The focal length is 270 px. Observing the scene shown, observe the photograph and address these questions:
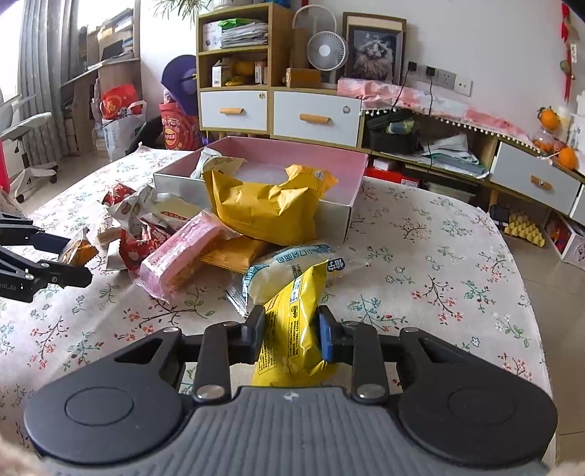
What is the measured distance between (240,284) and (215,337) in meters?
0.139

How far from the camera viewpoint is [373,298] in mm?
219

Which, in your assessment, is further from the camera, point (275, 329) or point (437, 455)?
point (275, 329)

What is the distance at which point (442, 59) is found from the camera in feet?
2.778

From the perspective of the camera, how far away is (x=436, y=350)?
0.242 ft

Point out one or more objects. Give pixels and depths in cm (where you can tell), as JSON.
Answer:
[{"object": "bright yellow packet", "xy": [293, 352], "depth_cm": 11.5}, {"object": "office chair", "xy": [26, 128]}]

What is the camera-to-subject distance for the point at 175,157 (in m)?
0.507

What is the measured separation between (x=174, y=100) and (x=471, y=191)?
60.60 inches

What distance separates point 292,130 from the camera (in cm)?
105.6

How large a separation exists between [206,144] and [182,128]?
171 millimetres

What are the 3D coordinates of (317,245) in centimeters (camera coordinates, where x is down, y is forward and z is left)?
(-0.3, 23.7, -2.4)

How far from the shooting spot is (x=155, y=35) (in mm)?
1201

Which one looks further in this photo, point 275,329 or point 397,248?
point 397,248

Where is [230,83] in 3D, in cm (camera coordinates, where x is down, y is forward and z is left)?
(-76.3, 106.6, 27.2)

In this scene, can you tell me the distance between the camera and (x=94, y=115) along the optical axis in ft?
4.450

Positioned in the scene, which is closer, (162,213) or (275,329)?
(275,329)

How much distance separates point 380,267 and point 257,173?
0.861 feet

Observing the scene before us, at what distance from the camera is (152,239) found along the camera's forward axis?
22.7 centimetres
